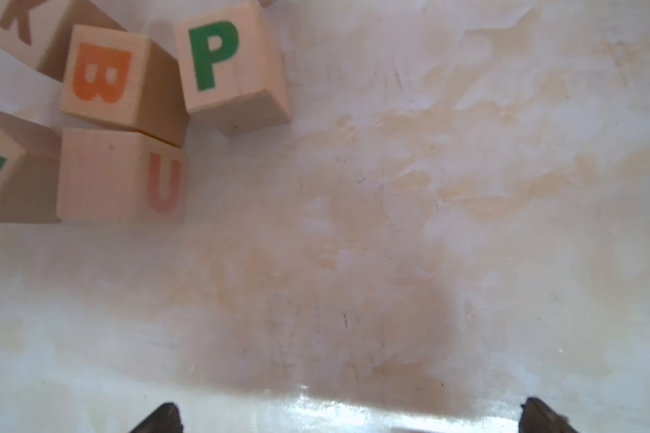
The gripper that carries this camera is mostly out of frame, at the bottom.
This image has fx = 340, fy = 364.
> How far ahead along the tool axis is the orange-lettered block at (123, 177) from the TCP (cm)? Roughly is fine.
That'd be 4 cm.
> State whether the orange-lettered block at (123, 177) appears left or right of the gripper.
Left, judging by the image.
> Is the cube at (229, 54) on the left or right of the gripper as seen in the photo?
left
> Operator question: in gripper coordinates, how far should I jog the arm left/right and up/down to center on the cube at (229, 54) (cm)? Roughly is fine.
Go 4 cm to the left and 9 cm up.
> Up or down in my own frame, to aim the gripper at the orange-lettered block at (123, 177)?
Go up.
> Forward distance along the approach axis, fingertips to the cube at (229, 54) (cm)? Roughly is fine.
6 cm.
